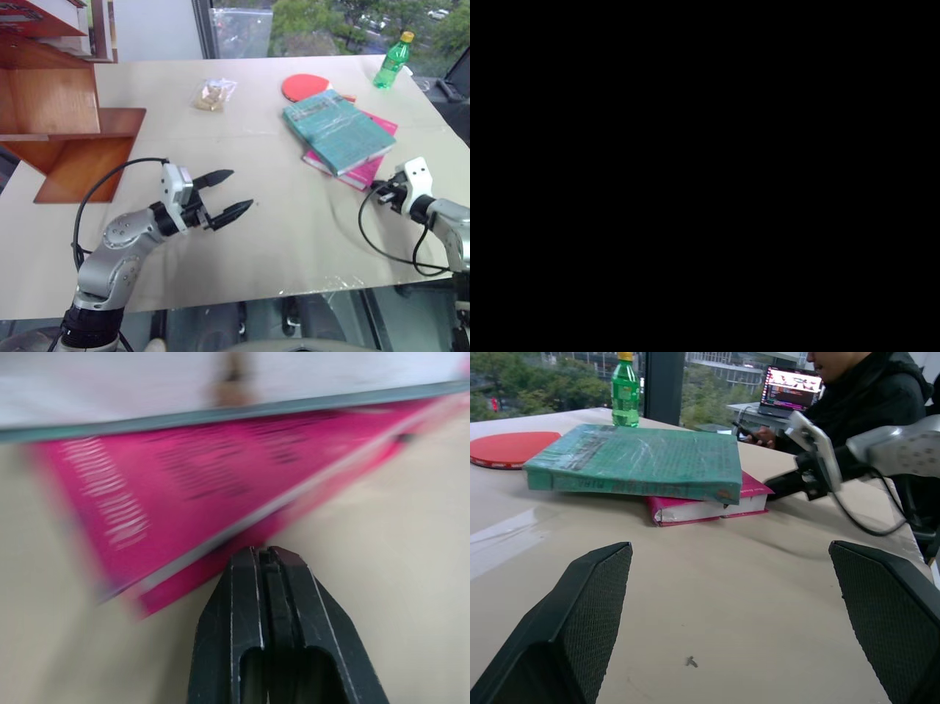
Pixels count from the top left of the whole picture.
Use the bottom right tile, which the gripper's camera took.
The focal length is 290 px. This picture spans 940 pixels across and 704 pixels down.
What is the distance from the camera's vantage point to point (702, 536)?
30.8cm

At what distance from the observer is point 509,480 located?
13.92 inches

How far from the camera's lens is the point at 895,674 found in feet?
0.23

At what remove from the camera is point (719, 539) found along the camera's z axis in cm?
31.0

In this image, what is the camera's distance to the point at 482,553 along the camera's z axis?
235 mm

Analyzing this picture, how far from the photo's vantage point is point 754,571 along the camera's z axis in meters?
0.27

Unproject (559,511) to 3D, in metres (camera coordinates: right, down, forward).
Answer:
(-0.156, -0.019, 0.309)

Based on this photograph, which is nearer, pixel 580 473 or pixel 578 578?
pixel 578 578

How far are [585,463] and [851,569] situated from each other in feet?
1.04

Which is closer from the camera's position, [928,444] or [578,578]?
[578,578]

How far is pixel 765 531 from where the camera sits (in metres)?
0.34

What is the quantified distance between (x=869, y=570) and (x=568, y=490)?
321mm

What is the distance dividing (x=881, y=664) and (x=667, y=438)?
1.295ft

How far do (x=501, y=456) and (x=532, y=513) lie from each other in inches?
6.40

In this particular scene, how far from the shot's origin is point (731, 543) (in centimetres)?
30.5

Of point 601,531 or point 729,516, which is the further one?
point 729,516

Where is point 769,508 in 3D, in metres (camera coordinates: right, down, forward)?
(0.086, -0.027, 0.389)

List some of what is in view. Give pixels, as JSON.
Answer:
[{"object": "open laptop", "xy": [792, 386]}]
